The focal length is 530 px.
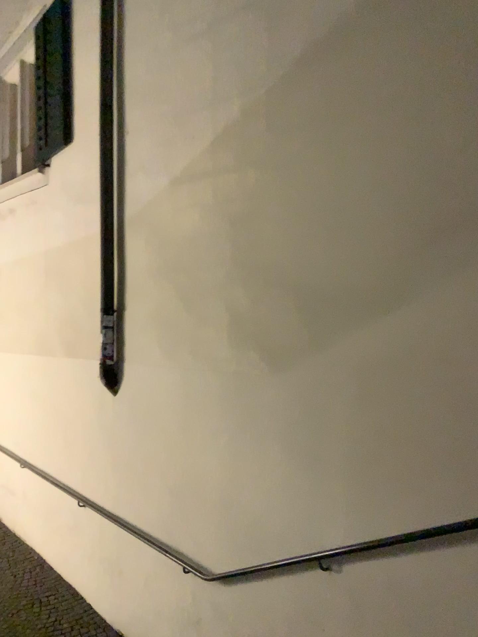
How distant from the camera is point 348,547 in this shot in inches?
89.1

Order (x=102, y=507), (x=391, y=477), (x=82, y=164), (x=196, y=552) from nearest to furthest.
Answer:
(x=391, y=477), (x=196, y=552), (x=102, y=507), (x=82, y=164)

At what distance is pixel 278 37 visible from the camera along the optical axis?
8.39 ft

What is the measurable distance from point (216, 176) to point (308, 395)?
1338 millimetres

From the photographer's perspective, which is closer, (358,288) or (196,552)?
(358,288)

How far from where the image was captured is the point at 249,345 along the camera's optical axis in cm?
277

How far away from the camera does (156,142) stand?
3463 millimetres

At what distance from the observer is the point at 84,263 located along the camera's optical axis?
4.64m

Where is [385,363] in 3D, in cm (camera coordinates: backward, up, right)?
(-214, -21, 60)

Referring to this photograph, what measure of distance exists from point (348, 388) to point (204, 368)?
1.04m

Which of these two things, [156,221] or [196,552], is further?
[156,221]

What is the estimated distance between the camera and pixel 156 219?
137 inches

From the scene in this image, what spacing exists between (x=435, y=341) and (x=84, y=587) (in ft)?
12.6

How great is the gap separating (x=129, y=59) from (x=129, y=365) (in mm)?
2134

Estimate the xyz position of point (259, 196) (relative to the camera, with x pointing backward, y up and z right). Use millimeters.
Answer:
(-2707, 587, 107)

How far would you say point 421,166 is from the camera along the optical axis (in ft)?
6.56

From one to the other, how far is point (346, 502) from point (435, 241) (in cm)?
116

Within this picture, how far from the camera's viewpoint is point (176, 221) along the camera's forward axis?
3.31 m

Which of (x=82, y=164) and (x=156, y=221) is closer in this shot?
(x=156, y=221)

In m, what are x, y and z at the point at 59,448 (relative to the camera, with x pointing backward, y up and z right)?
(-4.79, -1.23, -1.61)

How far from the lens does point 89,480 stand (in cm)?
430

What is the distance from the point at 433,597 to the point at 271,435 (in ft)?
3.24

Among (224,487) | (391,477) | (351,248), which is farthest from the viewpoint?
(224,487)
